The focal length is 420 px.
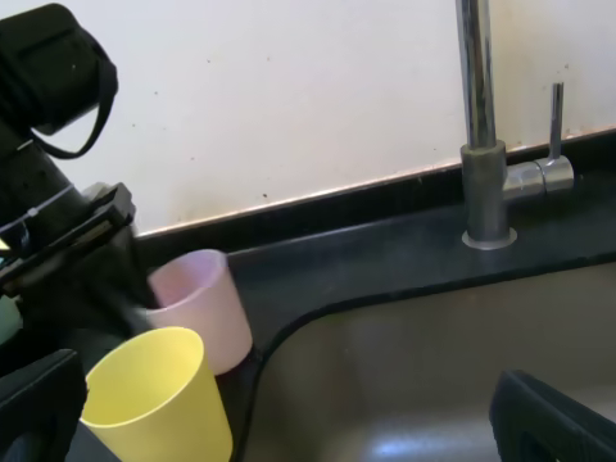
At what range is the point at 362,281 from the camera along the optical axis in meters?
0.411

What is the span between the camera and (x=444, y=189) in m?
0.487

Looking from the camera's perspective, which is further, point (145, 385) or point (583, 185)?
point (583, 185)

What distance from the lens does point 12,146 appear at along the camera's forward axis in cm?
23.3

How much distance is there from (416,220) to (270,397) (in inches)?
10.41

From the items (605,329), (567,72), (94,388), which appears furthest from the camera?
(567,72)

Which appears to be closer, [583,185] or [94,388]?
[94,388]

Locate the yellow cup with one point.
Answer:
(157,393)

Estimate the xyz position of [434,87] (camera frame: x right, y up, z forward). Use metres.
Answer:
(0.133, 0.151, 0.451)

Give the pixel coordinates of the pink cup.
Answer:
[205, 308]

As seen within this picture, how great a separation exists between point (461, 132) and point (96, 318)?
1.324 feet

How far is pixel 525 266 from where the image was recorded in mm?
375

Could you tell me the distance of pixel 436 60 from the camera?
439 mm

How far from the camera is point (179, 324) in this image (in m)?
0.301

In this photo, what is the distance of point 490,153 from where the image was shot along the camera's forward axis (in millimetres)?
374

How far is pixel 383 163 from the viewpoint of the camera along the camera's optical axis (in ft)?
1.596

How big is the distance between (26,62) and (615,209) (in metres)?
0.504

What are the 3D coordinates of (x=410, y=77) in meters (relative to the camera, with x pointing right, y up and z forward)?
(0.107, 0.161, 0.447)

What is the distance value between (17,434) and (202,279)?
0.282 m
